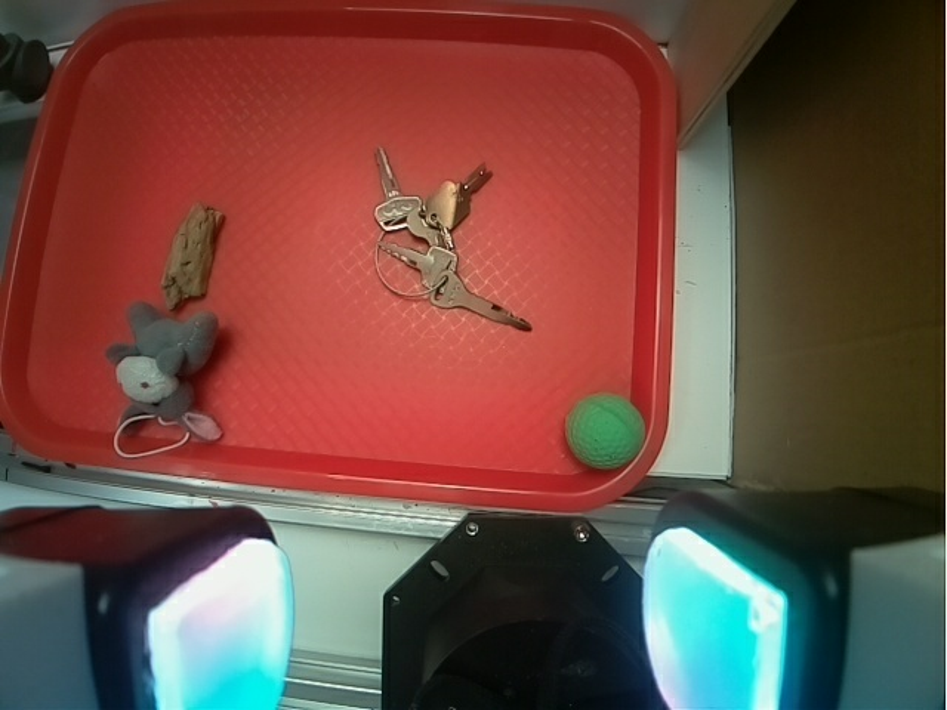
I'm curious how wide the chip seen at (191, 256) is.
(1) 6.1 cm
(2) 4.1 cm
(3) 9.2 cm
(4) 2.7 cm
(4) 2.7 cm

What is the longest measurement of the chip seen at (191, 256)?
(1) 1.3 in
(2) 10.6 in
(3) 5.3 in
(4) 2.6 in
(4) 2.6 in

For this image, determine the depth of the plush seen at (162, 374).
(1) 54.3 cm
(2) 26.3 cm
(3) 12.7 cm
(2) 26.3 cm

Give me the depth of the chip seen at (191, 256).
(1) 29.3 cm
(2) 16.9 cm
(1) 29.3 cm

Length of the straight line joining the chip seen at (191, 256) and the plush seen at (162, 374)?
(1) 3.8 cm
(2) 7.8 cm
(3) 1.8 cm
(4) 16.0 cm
(2) 7.8 cm

